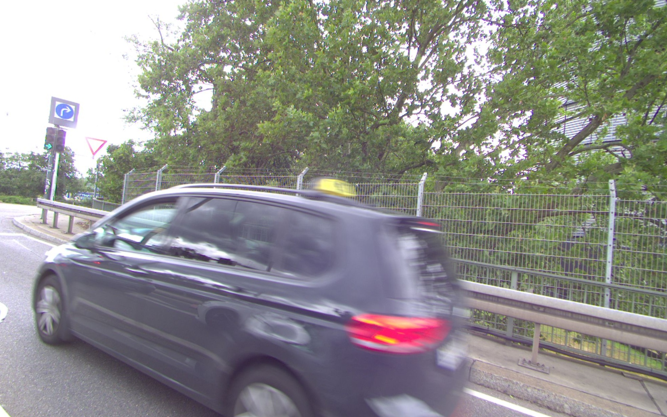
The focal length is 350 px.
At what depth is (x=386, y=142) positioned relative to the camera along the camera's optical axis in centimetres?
771

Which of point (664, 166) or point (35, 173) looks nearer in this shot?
point (664, 166)

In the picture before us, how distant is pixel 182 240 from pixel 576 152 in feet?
25.8

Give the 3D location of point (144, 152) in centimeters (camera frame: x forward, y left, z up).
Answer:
(1786, 946, 272)

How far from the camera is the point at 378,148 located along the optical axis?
765 centimetres

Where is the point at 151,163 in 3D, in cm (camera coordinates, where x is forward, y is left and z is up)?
(1760, 899, 214)

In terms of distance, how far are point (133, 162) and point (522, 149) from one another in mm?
15020

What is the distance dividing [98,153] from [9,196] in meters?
36.8

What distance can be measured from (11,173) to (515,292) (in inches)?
2116

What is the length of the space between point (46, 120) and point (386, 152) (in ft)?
44.0

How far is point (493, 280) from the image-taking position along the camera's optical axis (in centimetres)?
217

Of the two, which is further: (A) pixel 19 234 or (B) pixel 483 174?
(A) pixel 19 234

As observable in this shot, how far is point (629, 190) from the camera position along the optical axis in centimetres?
544

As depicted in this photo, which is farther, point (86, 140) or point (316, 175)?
point (86, 140)

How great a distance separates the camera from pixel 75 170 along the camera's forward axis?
45.1m

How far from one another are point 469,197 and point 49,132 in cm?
1545

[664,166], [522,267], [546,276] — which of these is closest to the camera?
[546,276]

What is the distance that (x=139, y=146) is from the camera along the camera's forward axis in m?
18.7

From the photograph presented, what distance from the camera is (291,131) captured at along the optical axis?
358 inches

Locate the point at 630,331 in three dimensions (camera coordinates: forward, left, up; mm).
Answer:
(3480, -2997, -1193)

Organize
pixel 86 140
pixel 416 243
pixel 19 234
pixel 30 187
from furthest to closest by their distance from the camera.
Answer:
pixel 30 187, pixel 86 140, pixel 19 234, pixel 416 243

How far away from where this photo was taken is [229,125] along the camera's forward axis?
12.0 metres

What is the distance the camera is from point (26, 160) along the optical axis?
4751 cm
